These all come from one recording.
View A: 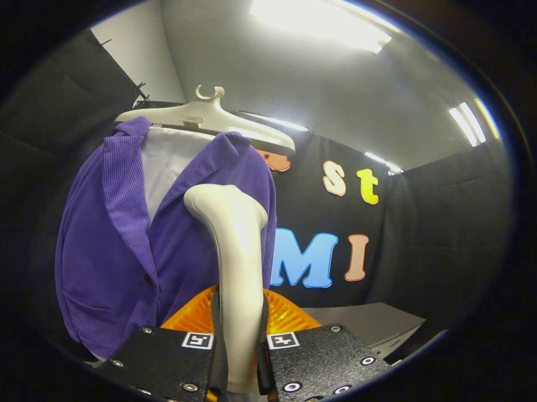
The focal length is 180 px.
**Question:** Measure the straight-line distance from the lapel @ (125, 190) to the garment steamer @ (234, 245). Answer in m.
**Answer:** Roughly 0.195m

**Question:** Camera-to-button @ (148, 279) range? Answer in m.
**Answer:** Roughly 0.167m

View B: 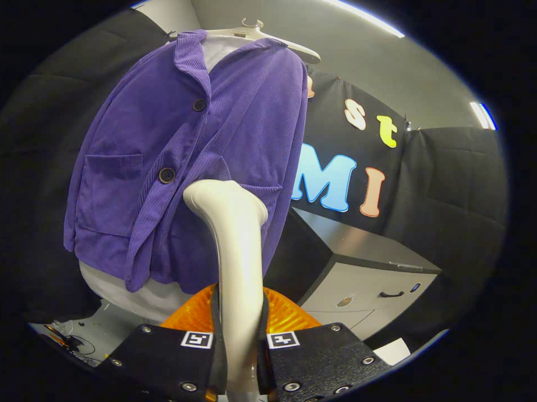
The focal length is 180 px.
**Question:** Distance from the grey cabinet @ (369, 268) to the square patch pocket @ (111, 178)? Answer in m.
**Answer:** Roughly 0.446m

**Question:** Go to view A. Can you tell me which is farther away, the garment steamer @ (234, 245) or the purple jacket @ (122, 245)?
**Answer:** The purple jacket

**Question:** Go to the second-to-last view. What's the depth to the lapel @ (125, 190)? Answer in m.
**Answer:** Roughly 0.197m

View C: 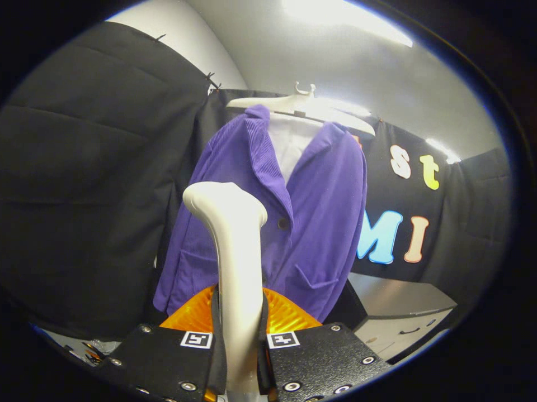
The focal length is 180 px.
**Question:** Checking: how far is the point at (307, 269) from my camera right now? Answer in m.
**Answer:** Roughly 0.305m

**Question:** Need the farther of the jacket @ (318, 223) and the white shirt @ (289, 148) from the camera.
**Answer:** The white shirt

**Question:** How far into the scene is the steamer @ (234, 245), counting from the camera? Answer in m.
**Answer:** Roughly 0.122m

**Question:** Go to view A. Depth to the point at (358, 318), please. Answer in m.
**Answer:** Roughly 0.434m

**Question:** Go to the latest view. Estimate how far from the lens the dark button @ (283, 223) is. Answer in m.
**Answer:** Roughly 0.313m

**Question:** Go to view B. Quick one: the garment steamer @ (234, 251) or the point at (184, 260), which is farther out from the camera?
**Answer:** The point at (184, 260)

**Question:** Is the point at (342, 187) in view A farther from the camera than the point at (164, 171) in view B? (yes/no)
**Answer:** Yes

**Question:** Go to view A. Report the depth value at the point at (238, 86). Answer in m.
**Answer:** Roughly 2.151m

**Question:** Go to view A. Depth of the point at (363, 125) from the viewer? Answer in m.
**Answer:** Roughly 2.330m

